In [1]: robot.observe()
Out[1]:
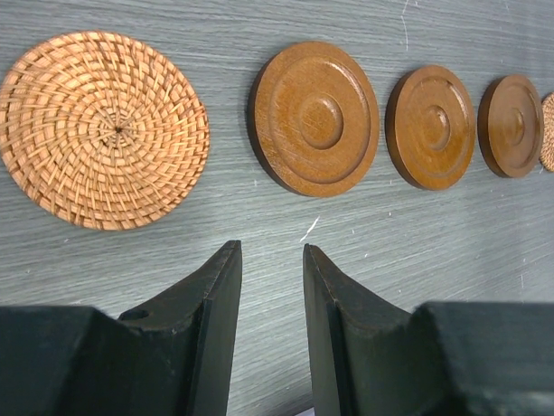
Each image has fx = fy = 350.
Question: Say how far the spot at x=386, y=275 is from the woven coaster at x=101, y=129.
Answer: 0.243 m.

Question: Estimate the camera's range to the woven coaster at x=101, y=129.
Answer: 0.189 m.

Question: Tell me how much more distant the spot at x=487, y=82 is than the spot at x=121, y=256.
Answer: 0.162 m.

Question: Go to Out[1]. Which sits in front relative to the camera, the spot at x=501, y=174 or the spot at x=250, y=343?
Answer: The spot at x=250, y=343.

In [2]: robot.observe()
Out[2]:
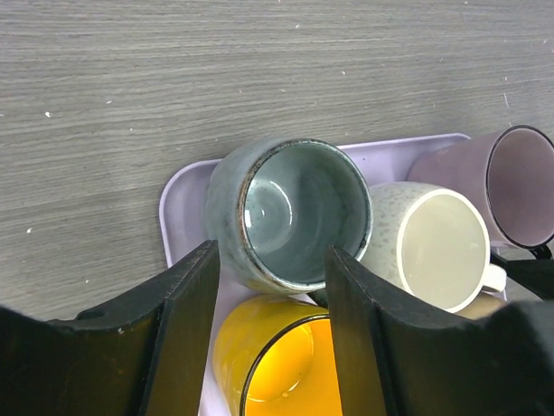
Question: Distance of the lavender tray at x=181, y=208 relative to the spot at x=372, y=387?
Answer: 0.190 m.

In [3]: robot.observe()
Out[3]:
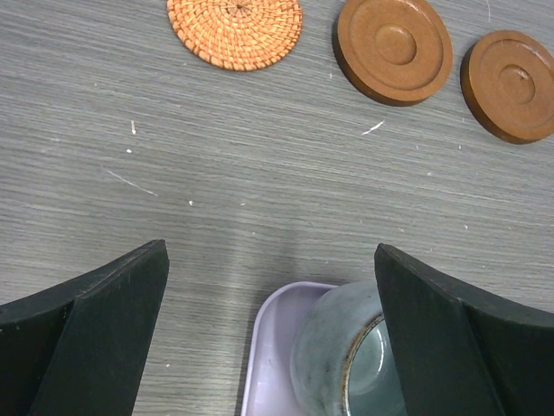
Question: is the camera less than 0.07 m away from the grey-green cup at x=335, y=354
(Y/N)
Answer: N.

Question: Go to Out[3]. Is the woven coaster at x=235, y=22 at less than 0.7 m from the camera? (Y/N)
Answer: Y.

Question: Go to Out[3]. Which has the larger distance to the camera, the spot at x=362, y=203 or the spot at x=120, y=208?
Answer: The spot at x=362, y=203.

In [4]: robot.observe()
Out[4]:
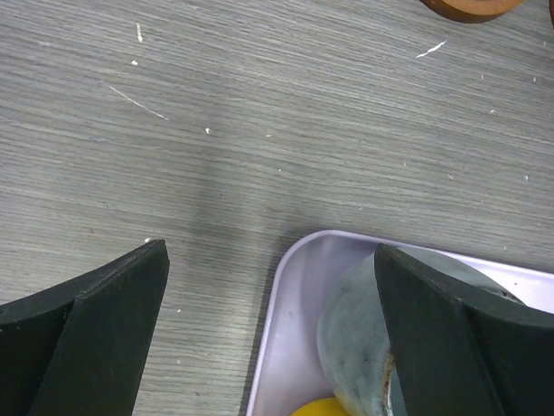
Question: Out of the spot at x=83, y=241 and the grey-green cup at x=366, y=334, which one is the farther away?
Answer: The spot at x=83, y=241.

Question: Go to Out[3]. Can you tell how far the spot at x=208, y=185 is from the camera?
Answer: 0.253 m.

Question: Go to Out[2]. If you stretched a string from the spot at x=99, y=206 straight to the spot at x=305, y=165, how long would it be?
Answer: 0.135 m.

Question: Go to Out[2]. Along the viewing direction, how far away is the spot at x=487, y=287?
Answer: 0.249 m.

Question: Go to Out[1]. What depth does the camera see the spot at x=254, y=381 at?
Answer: 0.247 m.

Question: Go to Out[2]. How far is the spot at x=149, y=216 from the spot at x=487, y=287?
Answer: 0.241 m.

